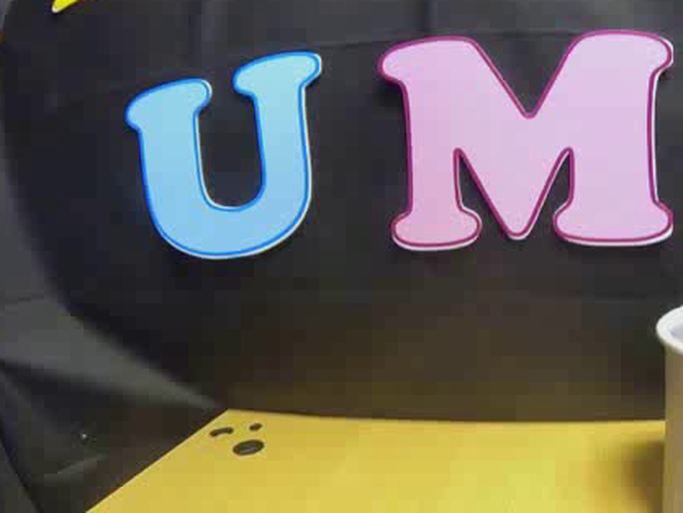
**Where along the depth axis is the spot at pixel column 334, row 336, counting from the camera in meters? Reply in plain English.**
I'd say 0.781m.

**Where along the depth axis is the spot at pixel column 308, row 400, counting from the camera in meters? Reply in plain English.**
I'd say 0.836m.

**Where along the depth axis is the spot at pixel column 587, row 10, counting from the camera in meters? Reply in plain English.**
I'd say 0.535m.

